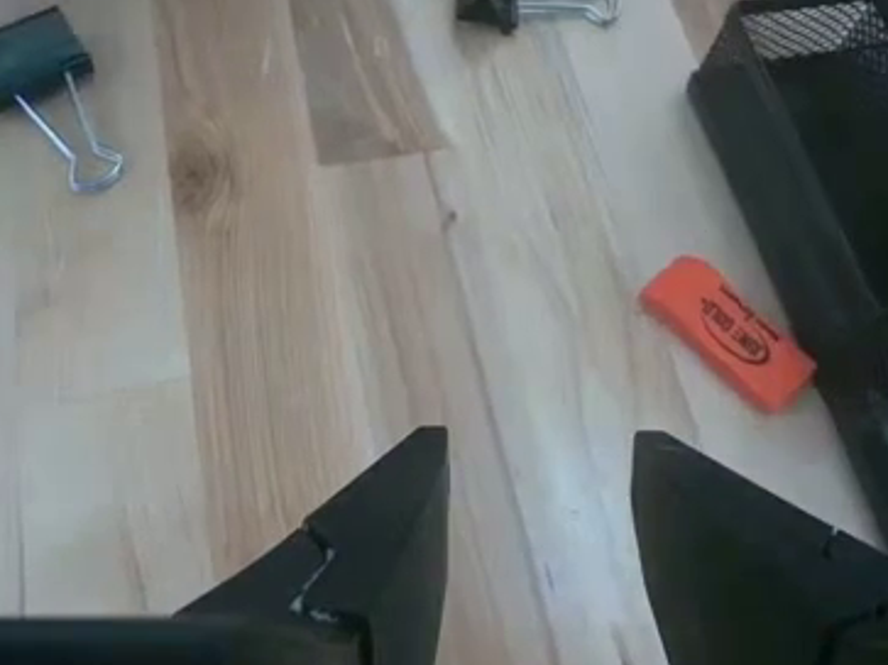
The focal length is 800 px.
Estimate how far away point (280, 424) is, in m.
0.209
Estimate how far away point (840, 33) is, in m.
0.251
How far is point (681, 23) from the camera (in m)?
0.277
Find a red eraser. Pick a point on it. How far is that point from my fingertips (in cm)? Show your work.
Where the fingertips would meet: pixel (546, 459), depth ≈ 10.9 cm
Red eraser: pixel (730, 331), depth ≈ 22.6 cm
Forward = object depth - fingertip depth = 22.6 - 10.9 = 11.7 cm
Right of the fingertips ≈ 6.3 cm
Down from the fingertips ≈ -1.6 cm
Distance = √(forward² + right² + down²) = √(11.7² + 6.3² + (-1.6)²) = 13.4 cm
